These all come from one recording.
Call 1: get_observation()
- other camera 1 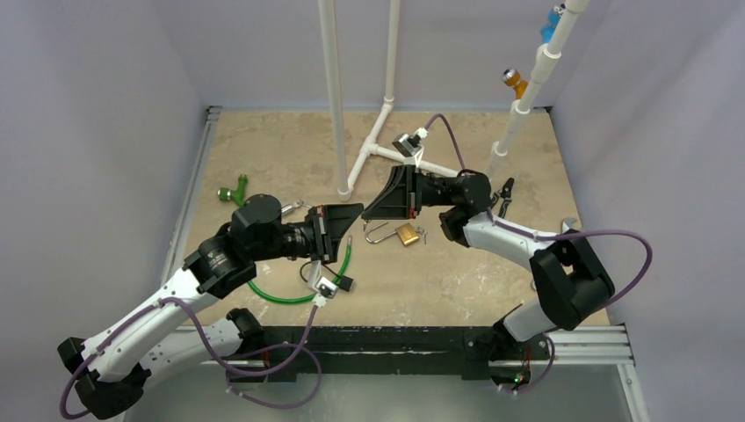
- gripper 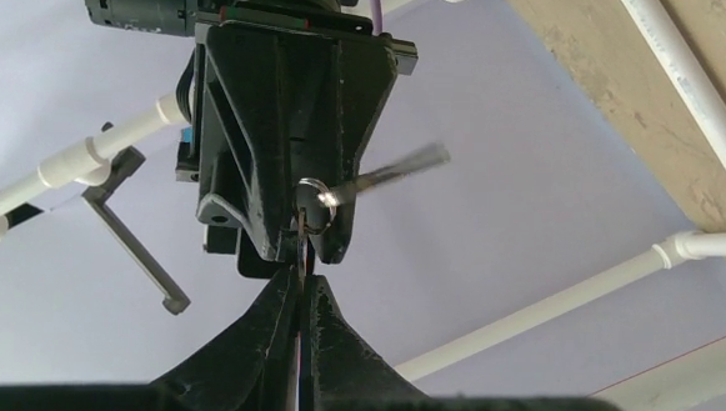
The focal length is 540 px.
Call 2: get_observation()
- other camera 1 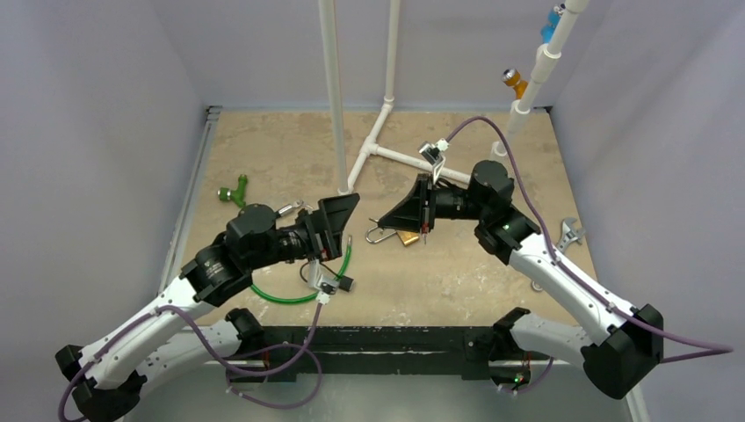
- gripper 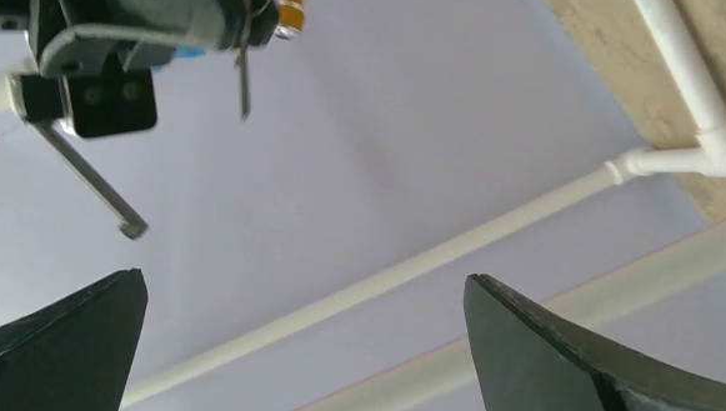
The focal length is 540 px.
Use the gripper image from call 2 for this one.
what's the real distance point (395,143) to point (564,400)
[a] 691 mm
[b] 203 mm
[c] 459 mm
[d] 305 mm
[a] 691 mm
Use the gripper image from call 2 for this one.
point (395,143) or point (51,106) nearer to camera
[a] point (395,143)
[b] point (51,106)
[b] point (51,106)
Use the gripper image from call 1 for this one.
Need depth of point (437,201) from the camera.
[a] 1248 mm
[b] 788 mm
[b] 788 mm
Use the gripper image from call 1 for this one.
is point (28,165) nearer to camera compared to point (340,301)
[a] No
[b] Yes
[a] No
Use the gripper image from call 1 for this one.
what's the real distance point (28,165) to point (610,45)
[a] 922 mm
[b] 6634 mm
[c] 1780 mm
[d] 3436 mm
[a] 922 mm
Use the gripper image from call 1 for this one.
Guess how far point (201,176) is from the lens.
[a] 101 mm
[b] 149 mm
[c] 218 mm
[c] 218 mm
